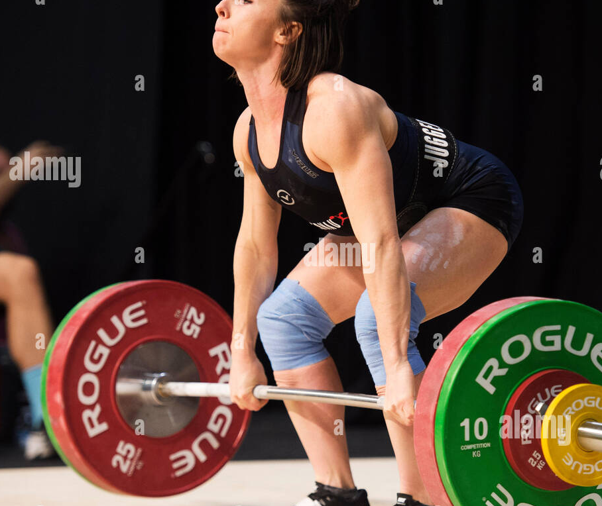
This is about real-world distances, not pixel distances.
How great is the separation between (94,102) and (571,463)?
5554 mm

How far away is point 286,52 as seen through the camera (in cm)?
457

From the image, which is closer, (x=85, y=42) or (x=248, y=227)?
(x=248, y=227)

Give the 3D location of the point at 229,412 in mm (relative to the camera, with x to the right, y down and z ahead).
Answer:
(-164, 367, 5710)

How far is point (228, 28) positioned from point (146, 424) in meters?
1.22

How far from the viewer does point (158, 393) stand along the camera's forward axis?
544 centimetres

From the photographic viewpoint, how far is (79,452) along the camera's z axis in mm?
5260

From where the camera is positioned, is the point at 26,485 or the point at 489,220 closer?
the point at 489,220

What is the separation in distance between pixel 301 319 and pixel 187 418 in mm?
830

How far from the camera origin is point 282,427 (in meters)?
9.47

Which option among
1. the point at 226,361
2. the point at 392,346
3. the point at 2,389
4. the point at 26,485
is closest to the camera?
the point at 392,346

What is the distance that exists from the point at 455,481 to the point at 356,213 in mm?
654

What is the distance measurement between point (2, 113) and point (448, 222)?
4607mm

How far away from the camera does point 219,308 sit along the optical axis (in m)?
5.79

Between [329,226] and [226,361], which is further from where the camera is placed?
[226,361]

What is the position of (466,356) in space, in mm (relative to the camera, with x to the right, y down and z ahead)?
(253, 159, 3792)

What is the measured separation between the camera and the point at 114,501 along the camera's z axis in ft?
20.5

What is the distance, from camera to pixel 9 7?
9031 mm

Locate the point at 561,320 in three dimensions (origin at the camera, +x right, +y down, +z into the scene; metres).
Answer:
(0.42, 0.11, 3.95)

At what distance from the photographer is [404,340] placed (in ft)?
13.6

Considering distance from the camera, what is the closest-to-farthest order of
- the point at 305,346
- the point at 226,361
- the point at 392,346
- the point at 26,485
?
the point at 392,346
the point at 305,346
the point at 226,361
the point at 26,485

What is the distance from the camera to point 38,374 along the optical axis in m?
7.90

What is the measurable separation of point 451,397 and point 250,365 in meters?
1.12
